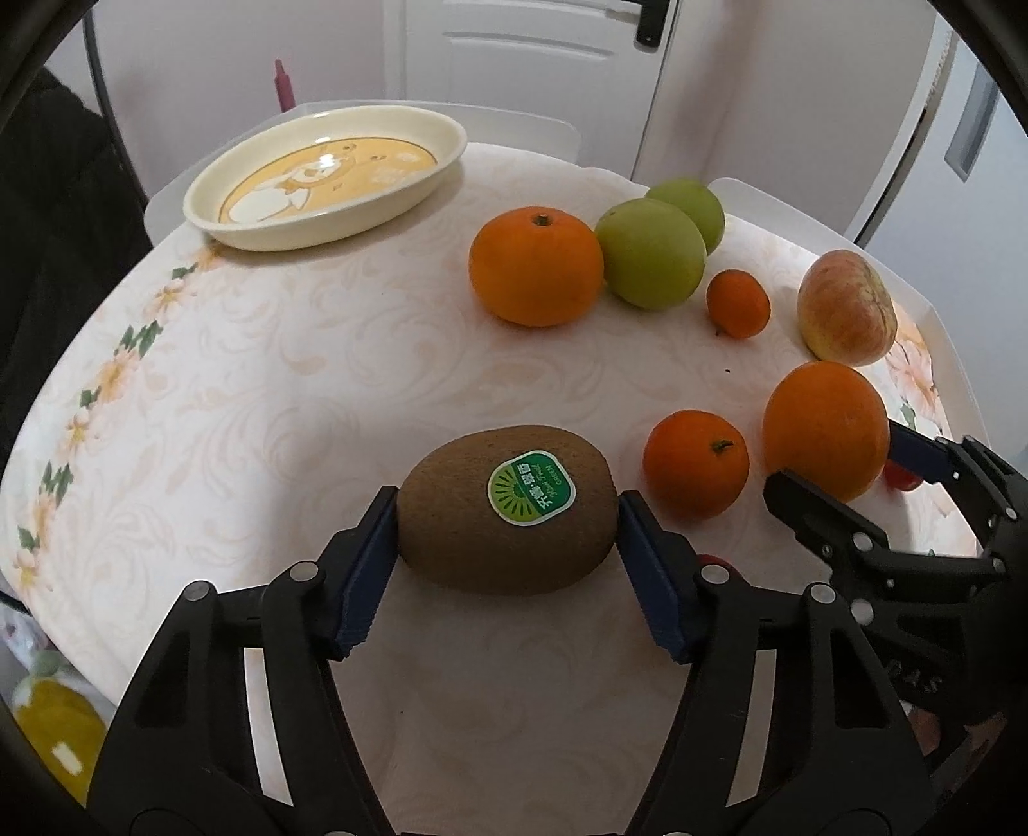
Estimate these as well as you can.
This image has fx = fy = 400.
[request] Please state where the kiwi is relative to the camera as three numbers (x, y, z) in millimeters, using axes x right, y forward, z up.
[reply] [0, 84, -25]
